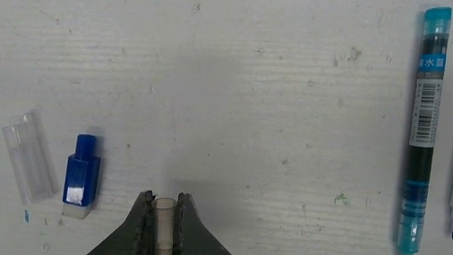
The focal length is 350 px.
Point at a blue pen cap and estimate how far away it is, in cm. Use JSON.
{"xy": [438, 18], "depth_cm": 14.5}
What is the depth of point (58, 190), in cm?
17.6
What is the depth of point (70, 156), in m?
0.165
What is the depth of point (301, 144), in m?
0.164
